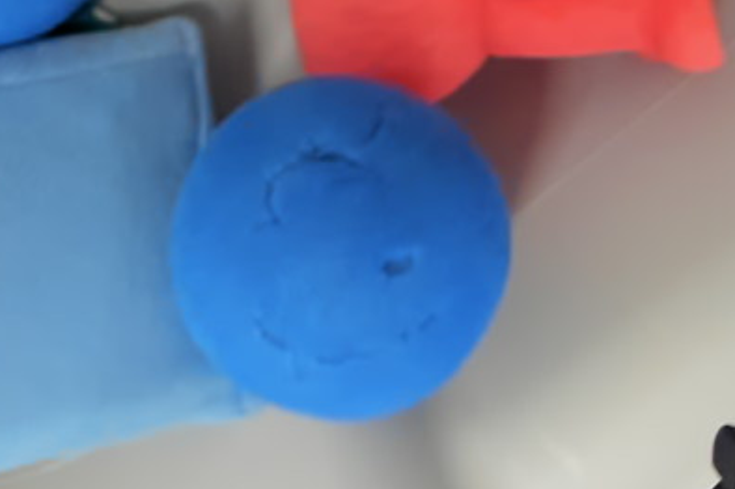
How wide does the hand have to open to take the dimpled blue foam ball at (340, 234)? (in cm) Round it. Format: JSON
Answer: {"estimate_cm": 6}
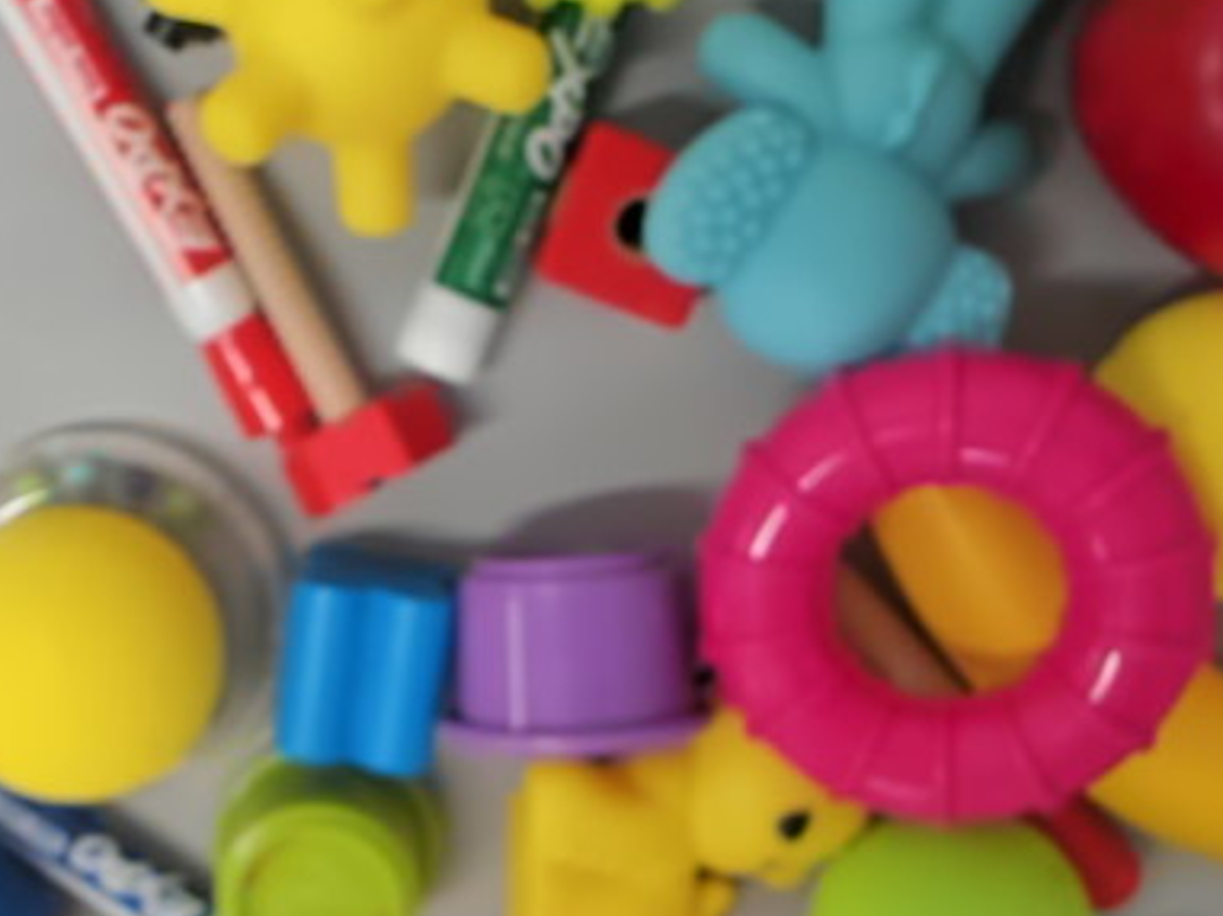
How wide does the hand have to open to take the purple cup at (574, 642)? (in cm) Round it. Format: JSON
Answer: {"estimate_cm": 5}
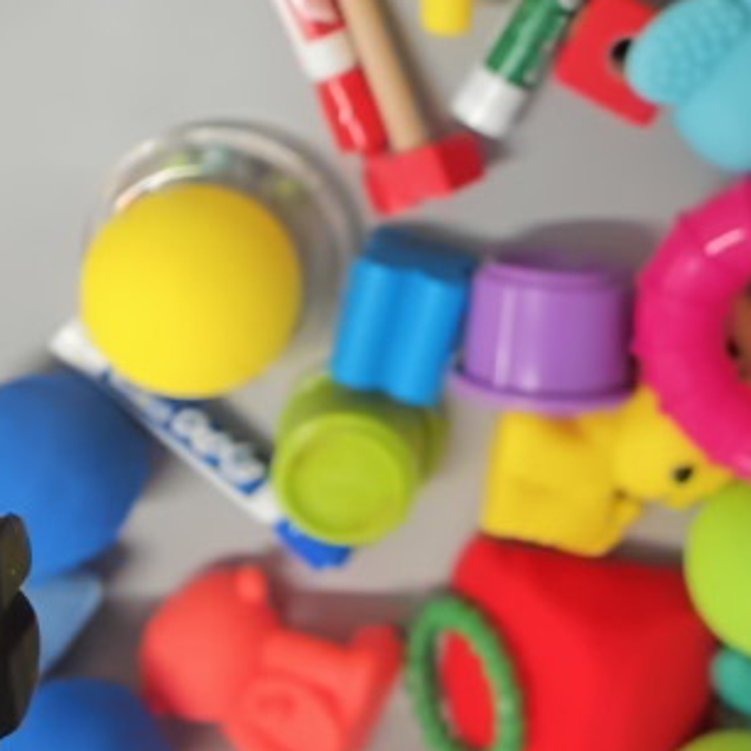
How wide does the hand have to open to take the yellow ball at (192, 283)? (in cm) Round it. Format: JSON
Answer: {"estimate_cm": 6}
